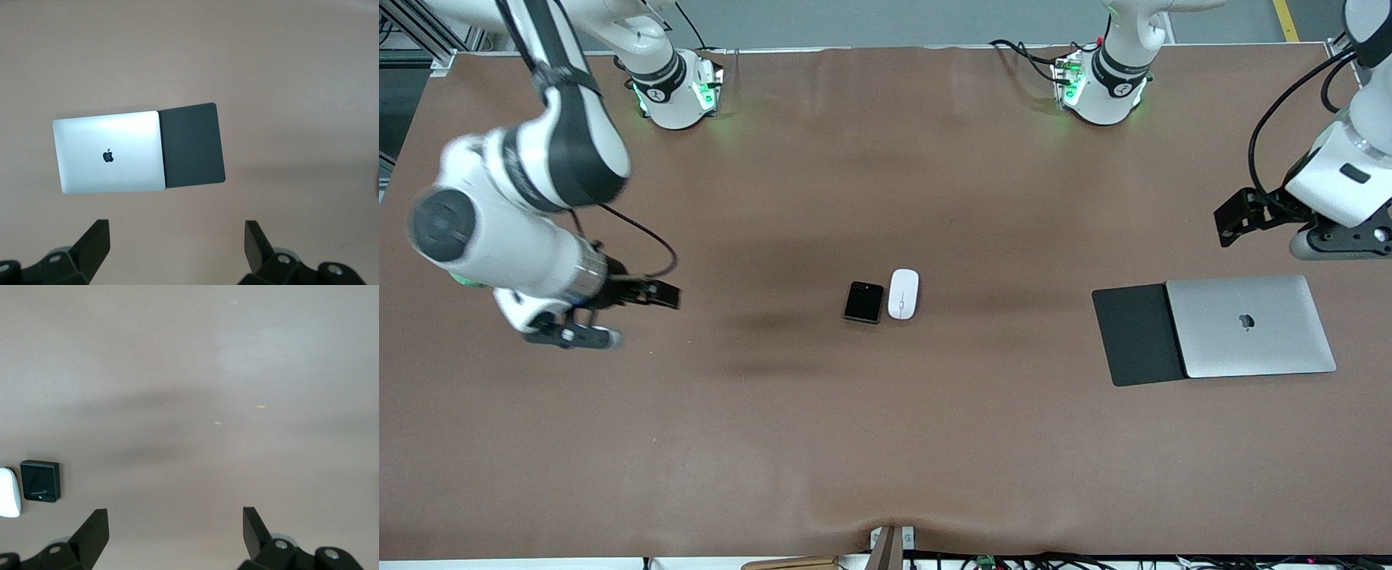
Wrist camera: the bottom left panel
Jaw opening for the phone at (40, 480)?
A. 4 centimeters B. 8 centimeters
B. 8 centimeters

